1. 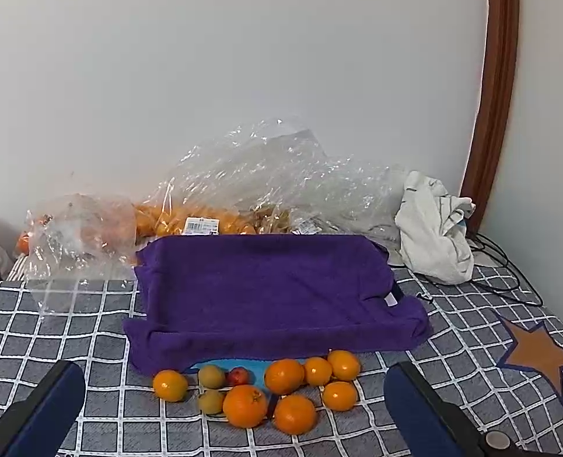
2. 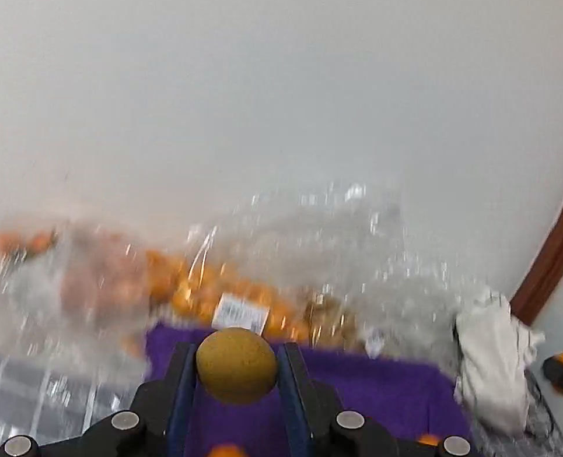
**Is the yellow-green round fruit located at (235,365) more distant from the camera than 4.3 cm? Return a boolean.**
True

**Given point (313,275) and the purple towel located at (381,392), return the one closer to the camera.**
The purple towel located at (381,392)

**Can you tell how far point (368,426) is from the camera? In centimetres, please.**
7.2 cm

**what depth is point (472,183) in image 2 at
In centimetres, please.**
51.2 cm

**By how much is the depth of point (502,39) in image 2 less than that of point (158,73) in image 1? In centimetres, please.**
13.0 cm

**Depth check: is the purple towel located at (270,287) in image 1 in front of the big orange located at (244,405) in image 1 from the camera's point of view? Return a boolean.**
False

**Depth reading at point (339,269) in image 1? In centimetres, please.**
55.2 cm

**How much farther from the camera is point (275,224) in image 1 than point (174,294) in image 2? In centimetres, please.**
21.6 cm

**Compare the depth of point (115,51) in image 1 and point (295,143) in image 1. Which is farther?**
Point (295,143) in image 1

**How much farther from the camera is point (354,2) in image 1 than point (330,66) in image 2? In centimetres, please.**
15.7 cm

